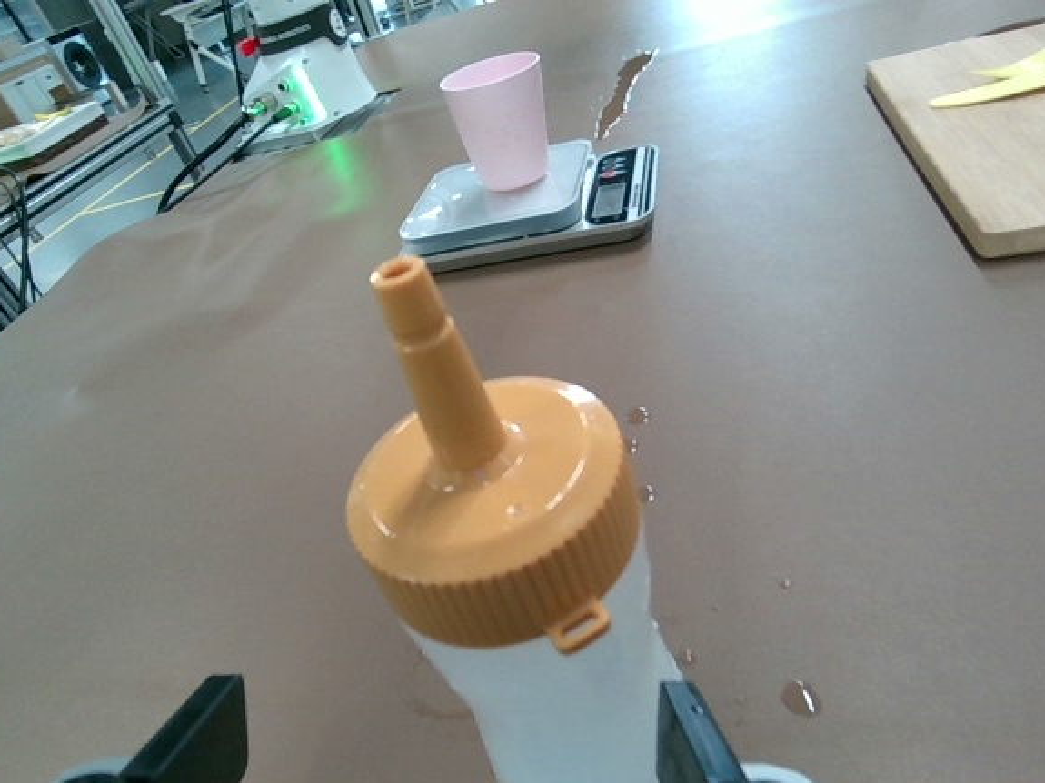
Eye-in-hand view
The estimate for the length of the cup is 101 mm.
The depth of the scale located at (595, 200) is 541 mm.
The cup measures 64 mm across.
